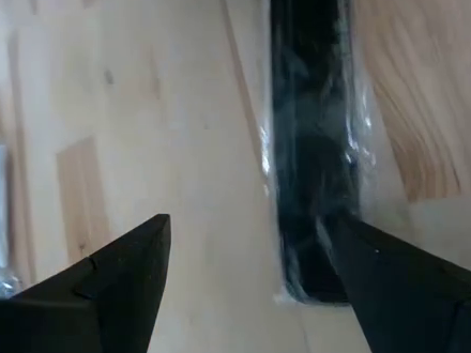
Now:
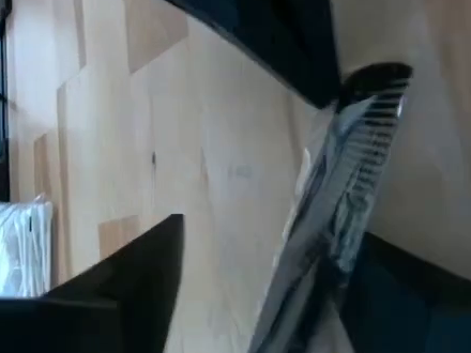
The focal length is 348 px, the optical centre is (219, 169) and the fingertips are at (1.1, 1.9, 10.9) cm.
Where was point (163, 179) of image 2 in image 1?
[118, 95]
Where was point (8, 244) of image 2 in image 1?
out of view
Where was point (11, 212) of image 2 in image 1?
out of view
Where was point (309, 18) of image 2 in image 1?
out of view
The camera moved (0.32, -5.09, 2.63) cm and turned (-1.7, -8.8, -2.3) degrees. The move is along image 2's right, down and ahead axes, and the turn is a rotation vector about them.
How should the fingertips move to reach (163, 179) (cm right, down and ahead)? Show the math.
In image 1: (118, 95)
Lens distortion: small
Without the rotation = (118, 95) rotated by (1.7, 8.8, 2.3) degrees = (177, 84)
Disparity in y = 84 − 179 = -95 px
Pixels from centre = 84 − 169 = -85 px
Depth = (focal length × move down − pixels from centre × move ahead) / disparity = (348 × (-5.09) − (-85) × 2.63) / (-95) = (-1771.32 − (-223.55)) / (-95) = -1547.77 / (-95) = 16.3 cm
Right of the camera = (x − centre x) × depth / focal length = (163 − 219) × 16.3 / 348 = -2.6 cm
Down from the camera = (y − centre y) × depth / focal length = (179 − 169) × 16.3 / 348 = 0.5 cm
From the fingertips = (right, down, depth) − fingertips = (-2.6, 0.5, 16.3) − (1.1, 1.9, 10.9) = (-3.7, -1.4, 5.4) cm
Would closing now pinch that exact spot? no
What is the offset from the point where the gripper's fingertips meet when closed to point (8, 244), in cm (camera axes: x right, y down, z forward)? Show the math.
In image 1: out of view, so can't triangulate
Depth ≈ 22.0 cm
Right of the camera ≈ -13.5 cm
Down from the camera ≈ 4.8 cm
From the fingertips = (right, down, depth) − fingertips = (-13.5, 4.8, 22.0) − (1.1, 1.9, 10.9) = (-14.6, 2.9, 11.1) cm
Would closing now pinch that exact spot? no
